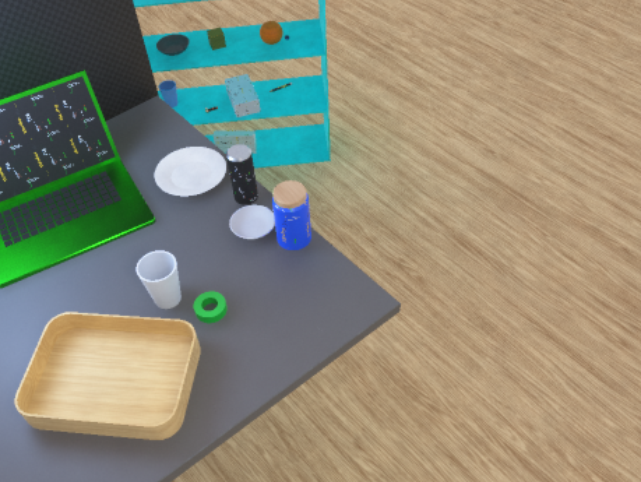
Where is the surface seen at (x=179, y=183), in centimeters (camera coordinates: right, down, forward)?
(-32.2, -13.0, 151.0)

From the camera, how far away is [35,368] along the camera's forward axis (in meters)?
1.163

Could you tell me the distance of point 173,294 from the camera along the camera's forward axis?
1253 millimetres

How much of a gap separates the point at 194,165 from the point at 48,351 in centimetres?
55.4

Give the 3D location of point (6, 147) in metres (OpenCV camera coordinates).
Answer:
(-0.684, -0.204, 1.432)

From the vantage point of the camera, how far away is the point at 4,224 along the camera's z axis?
56.47 inches

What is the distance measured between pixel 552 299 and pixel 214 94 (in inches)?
58.67

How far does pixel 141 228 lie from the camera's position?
4.667 feet

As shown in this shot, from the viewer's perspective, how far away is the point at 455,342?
2142 mm

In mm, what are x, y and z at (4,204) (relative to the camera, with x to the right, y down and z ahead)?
(-712, -82, 1477)

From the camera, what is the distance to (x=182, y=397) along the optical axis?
1.107 meters

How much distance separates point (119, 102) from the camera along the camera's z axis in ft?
5.578

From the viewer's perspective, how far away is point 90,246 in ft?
4.533

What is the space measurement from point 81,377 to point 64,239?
1.152 feet

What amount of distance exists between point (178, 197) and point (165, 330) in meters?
0.372

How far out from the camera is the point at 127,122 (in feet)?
5.494
